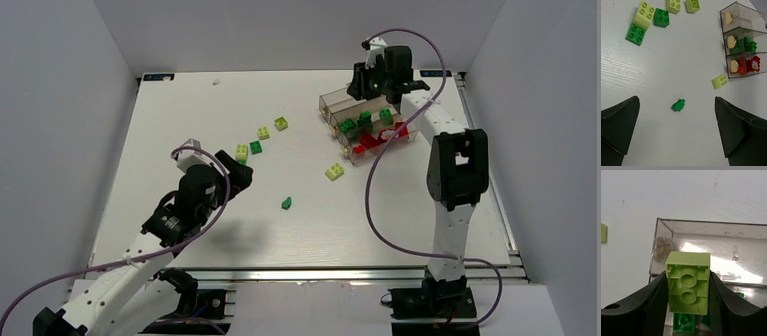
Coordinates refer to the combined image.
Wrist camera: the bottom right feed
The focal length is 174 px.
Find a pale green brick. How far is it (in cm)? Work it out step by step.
Location: (688, 276)
Edges: (685, 313), (688, 252)
Size in pixels = √((688 - 685)² + (313 - 252)²) = 61 px
Real size ≈ 5.0 cm
Depth = focal length × real size / size in pixels = 174 × 5.0 / 61 = 14.3 cm
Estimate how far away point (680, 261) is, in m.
0.128
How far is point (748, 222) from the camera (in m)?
0.282
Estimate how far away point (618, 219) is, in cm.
32.0
